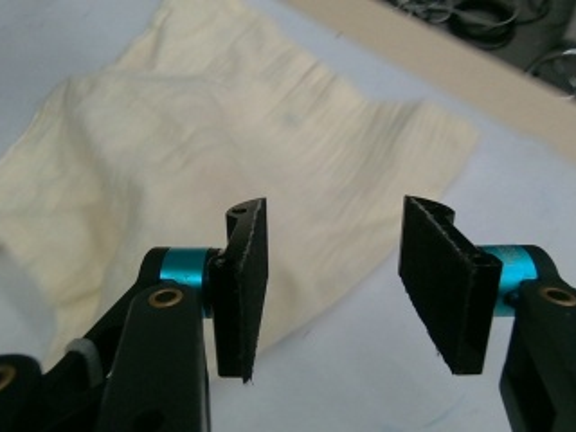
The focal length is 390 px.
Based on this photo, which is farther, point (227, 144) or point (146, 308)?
point (227, 144)

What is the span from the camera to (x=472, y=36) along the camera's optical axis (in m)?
1.246

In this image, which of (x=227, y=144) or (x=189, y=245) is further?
(x=227, y=144)

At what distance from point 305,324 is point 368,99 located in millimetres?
161

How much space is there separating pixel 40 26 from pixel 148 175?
18.1 cm

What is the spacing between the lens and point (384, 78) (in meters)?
0.281

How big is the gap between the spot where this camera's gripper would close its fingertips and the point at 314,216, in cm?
11.7

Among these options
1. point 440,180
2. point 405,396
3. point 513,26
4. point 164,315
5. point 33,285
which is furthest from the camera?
point 513,26

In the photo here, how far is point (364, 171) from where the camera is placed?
0.244 m

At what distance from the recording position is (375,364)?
0.192 meters

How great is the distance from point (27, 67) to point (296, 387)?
0.294m

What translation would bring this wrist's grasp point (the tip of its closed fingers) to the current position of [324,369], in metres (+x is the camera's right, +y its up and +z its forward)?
(0.007, -0.069, 0.079)

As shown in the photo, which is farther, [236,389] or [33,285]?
[33,285]

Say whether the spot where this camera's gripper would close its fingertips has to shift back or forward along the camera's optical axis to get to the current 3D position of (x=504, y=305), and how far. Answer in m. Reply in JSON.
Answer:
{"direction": "back", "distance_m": 0.037}

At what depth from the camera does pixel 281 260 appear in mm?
217

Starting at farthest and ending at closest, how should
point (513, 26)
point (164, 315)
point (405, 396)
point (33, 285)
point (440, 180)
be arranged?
point (513, 26) > point (440, 180) > point (33, 285) > point (405, 396) > point (164, 315)

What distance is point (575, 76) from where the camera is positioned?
1.085m

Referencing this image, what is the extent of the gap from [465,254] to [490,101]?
0.239 metres

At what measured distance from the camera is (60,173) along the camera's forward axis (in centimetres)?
24.6

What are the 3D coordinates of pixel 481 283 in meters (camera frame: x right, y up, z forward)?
(0.036, -0.013, 0.072)

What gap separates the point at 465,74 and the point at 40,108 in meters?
0.303

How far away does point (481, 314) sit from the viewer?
2.92 inches

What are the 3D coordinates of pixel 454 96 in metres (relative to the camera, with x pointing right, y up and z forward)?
(0.118, 0.084, 0.273)

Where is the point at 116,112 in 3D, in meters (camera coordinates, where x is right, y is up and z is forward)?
(-0.117, 0.071, 0.269)

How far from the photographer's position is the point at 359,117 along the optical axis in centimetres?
26.4

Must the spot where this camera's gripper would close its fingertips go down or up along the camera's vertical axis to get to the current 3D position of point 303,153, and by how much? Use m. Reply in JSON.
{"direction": "up", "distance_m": 0.046}

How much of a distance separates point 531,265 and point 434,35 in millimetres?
282
